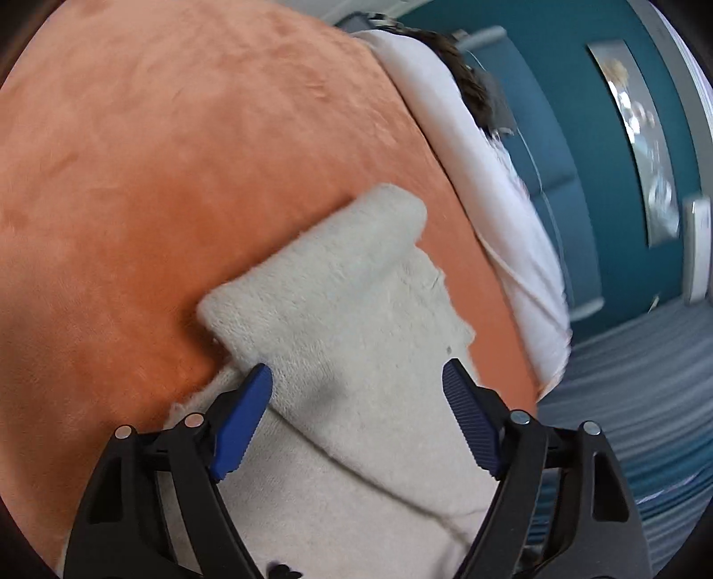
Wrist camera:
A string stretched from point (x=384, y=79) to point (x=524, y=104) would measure 110.8 cm.
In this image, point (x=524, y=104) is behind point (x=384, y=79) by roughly 51.2 cm.
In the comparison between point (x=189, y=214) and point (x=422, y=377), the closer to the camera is point (x=189, y=214).
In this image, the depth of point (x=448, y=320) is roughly 27.7 cm.
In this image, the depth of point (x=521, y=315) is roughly 83.0 cm.
